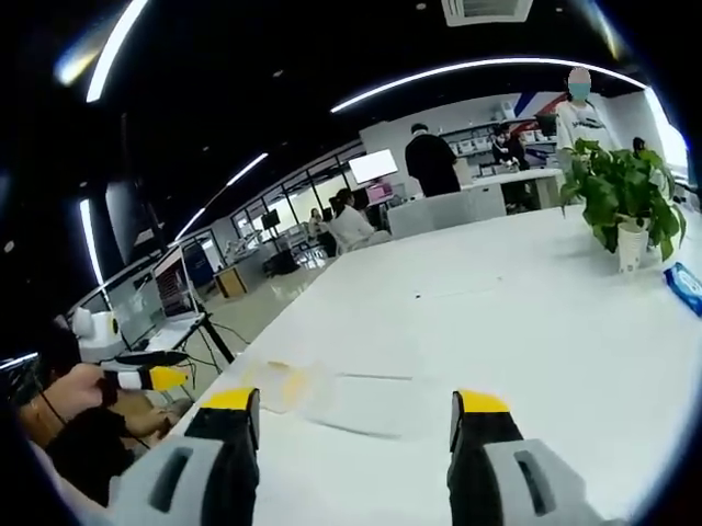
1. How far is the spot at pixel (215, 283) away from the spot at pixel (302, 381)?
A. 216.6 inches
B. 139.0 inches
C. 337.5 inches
A. 216.6 inches
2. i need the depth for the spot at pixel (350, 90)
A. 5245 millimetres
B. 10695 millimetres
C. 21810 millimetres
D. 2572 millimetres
D. 2572 millimetres
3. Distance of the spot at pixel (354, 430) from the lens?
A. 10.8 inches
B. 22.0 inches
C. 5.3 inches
A. 10.8 inches
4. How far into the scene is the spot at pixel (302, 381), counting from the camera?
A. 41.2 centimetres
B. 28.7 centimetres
A. 41.2 centimetres
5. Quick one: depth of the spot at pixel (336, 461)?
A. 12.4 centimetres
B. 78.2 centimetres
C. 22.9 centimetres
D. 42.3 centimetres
C. 22.9 centimetres
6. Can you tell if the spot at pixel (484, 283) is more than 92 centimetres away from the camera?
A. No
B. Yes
A. No
